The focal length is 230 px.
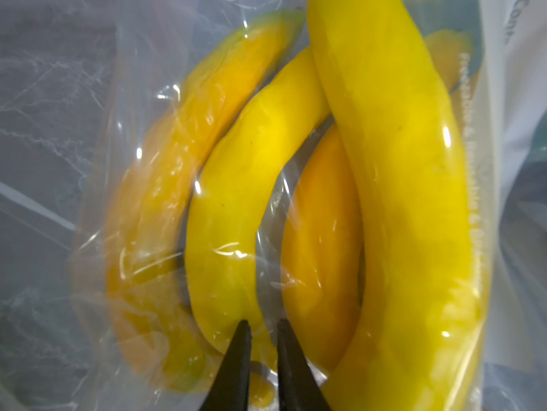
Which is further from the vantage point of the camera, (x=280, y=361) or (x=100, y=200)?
(x=100, y=200)

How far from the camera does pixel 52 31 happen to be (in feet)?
0.384

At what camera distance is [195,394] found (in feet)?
0.370

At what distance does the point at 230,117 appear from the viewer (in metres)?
0.097

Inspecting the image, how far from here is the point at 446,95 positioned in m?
0.073

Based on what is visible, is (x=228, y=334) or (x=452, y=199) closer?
(x=452, y=199)

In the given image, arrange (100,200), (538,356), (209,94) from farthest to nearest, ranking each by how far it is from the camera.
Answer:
(538,356) → (100,200) → (209,94)

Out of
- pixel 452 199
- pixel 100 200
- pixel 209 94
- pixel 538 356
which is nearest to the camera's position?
pixel 452 199

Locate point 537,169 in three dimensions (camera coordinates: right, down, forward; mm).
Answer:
(147, -19, 132)

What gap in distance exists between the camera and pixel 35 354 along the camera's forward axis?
0.105 m

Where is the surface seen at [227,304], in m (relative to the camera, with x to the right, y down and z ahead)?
(-0.020, 0.040, 0.099)

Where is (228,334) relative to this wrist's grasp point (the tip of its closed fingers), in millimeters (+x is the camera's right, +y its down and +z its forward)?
(-17, 3, 4)

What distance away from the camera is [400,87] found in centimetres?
7.2

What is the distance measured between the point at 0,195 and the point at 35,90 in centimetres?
5.2

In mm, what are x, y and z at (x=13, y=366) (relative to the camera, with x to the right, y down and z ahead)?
(-121, 70, 104)

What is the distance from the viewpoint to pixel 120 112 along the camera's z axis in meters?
0.120

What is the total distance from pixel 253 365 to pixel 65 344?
0.300ft

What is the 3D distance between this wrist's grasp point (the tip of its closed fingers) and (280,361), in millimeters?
19

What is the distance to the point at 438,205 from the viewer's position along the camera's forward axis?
0.070m

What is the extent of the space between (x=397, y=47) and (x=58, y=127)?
0.156 meters

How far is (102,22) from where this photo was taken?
0.399 feet

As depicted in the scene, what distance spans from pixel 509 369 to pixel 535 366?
0.019m

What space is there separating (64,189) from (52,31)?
0.264 feet

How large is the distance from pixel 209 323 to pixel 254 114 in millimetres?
86

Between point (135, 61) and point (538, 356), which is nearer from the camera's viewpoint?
point (135, 61)

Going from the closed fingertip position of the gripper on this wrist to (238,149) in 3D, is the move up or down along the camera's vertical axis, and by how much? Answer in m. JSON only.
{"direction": "up", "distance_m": 0.071}

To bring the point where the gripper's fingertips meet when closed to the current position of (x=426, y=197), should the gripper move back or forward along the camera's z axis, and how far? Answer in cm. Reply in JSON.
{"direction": "back", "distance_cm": 2.5}
